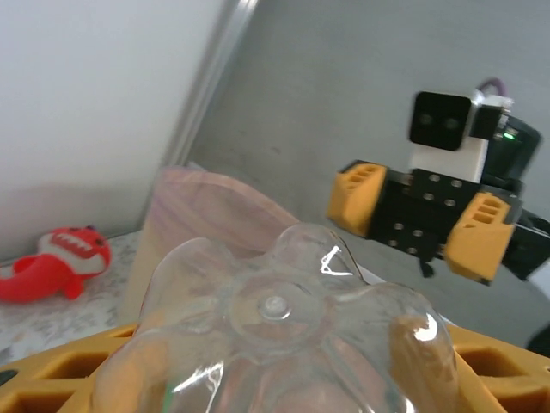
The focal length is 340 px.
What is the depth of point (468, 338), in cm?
7.3
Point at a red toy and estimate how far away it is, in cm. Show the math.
Position in the image: (73, 255)
Endpoints: (38, 253), (77, 295)
Span in pixels = √((77 − 38)² + (295 − 253)²) = 57 px
Actual span ≈ 10.1 cm
Depth = focal length × actual span / span in pixels = 340 × 10.1 / 57 = 60.2 cm
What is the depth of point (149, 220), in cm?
53.8
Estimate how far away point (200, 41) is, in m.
0.84
